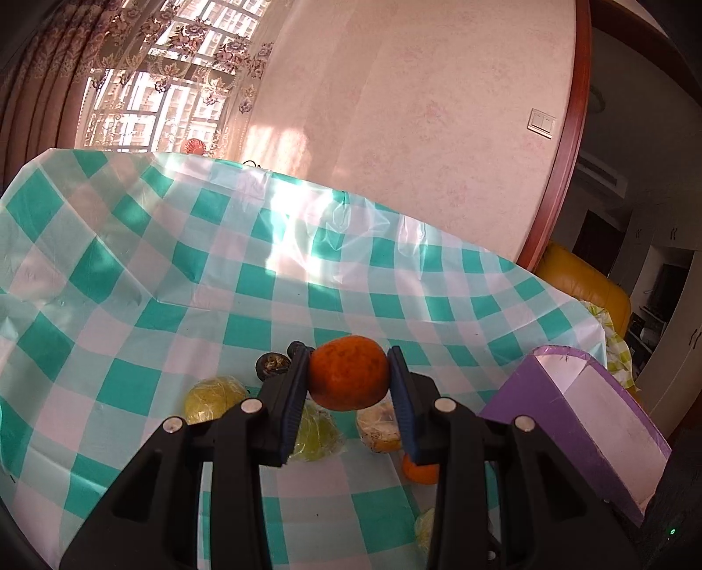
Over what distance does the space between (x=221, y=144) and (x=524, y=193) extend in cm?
125.9

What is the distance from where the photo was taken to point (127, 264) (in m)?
0.234

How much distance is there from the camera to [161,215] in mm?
326

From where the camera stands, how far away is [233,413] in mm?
73

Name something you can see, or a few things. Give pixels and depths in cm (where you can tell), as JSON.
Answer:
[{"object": "purple box", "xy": [571, 421]}, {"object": "wrapped fruits", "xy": [314, 432], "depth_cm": 18.6}]

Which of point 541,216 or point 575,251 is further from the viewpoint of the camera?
point 575,251

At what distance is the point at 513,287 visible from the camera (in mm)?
525

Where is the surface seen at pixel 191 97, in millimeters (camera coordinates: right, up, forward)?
(-704, 848, 817)

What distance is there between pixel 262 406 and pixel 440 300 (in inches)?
19.35

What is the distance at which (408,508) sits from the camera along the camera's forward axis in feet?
0.545

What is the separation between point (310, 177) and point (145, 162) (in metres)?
0.710

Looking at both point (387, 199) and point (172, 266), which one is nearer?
point (172, 266)

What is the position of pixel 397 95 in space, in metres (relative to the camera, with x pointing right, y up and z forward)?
(0.181, 0.740, 0.835)

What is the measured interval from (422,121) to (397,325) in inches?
30.59

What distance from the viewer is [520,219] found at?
706 mm

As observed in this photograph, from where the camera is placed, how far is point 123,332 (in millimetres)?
218

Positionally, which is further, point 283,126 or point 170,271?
point 283,126

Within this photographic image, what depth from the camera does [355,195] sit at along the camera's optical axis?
49.4 cm
